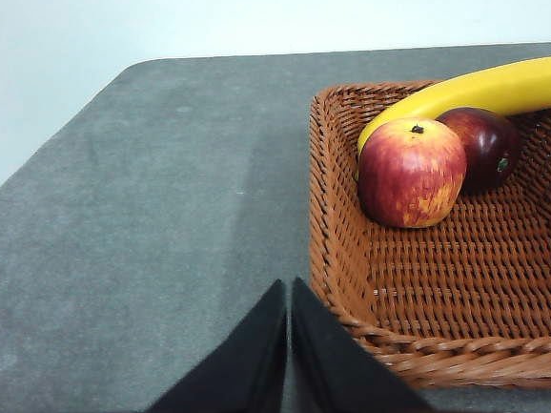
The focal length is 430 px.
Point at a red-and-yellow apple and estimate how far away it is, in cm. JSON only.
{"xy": [412, 163], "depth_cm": 27.0}
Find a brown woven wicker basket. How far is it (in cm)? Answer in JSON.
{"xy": [474, 299], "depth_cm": 25.5}
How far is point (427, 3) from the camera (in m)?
0.645
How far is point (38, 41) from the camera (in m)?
0.688
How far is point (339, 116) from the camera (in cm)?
39.0
